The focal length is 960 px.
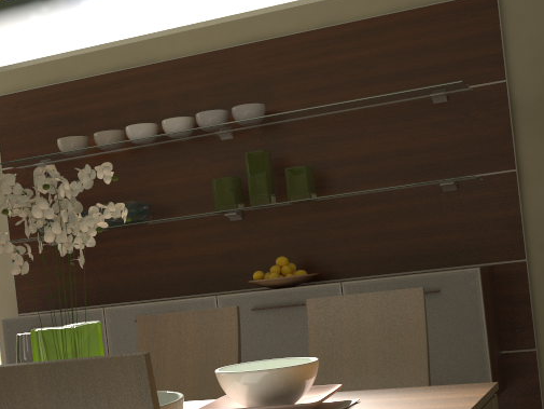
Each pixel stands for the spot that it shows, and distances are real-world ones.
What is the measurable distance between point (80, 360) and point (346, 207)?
3.43 metres

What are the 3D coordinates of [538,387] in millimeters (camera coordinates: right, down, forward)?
(1198, 823, 4246)

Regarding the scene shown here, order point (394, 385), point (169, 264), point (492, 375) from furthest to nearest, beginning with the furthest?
point (169, 264) > point (492, 375) > point (394, 385)

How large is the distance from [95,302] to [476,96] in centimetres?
225

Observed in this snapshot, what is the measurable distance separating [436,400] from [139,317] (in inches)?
50.6

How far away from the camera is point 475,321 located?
4.02m

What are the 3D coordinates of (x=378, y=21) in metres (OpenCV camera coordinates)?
(0.50, -0.86, 4.57)

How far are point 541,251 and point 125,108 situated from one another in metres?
2.24

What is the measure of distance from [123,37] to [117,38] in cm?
3

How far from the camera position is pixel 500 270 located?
4328 mm

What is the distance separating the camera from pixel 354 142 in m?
4.59

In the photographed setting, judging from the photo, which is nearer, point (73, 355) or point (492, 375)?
point (73, 355)

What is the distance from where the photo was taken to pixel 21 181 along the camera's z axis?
17.3 ft

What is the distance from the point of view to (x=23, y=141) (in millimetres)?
5289

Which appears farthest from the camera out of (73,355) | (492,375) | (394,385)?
(492,375)

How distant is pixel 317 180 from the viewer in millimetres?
4661

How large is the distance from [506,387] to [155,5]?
2683 millimetres

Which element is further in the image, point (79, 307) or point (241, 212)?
point (79, 307)

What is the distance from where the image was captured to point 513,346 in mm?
4293

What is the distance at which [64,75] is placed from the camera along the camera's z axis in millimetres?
5250

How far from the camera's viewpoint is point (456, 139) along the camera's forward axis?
442cm

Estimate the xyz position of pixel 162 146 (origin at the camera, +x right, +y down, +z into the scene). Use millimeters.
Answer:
(-567, -298, 4975)

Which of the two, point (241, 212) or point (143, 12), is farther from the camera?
point (143, 12)
